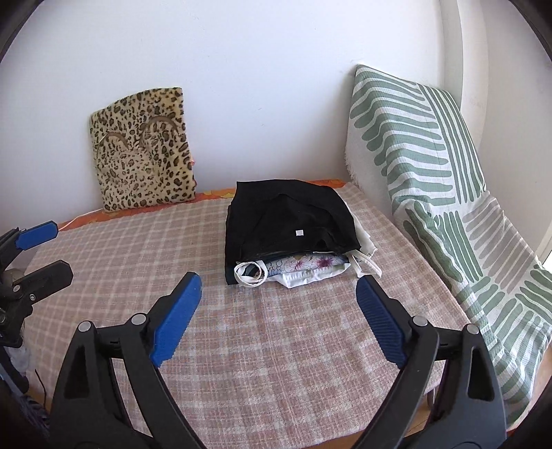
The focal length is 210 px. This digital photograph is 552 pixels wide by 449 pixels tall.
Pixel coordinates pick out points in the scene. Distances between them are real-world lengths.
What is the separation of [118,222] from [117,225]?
1.5cm

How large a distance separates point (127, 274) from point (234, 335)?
272 mm

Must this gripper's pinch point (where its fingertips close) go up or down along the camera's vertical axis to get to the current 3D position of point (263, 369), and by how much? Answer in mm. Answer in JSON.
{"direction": "down", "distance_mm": 164}

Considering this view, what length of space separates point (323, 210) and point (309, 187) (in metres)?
0.087

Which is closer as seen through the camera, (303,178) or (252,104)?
(252,104)

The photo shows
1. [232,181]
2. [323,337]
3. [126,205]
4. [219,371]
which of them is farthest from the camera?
[232,181]

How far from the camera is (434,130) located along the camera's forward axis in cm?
56.6

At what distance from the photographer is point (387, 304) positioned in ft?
0.264

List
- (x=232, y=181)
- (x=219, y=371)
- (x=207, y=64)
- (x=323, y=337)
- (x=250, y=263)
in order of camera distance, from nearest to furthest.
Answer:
(x=219, y=371) < (x=323, y=337) < (x=250, y=263) < (x=207, y=64) < (x=232, y=181)

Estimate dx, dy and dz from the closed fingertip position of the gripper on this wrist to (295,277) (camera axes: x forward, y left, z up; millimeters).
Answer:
(217, -27, -62)

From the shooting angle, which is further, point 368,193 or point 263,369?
point 368,193

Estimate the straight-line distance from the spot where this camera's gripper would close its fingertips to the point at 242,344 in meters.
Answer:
0.202

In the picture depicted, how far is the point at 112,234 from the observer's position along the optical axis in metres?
0.464

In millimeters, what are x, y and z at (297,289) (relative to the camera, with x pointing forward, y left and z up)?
(345, -33, -121)

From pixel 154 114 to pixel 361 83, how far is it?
64.6 centimetres

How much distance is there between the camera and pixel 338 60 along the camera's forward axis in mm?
554

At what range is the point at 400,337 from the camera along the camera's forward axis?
0.202 ft

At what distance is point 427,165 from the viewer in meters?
0.542

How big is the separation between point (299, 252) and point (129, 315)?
32.9 cm

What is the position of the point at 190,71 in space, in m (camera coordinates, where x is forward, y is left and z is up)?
(0.487, 0.261, 0.435)

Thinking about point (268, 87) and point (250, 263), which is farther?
point (268, 87)

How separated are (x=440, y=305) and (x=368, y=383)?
7.92 inches

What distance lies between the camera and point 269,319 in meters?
0.298

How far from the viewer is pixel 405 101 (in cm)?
55.1

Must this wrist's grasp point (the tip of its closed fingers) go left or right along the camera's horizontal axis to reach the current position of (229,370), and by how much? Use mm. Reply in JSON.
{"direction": "left", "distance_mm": 66}

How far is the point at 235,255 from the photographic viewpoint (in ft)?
1.118

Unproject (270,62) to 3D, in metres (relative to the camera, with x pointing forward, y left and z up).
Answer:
(0.528, 0.023, 0.474)
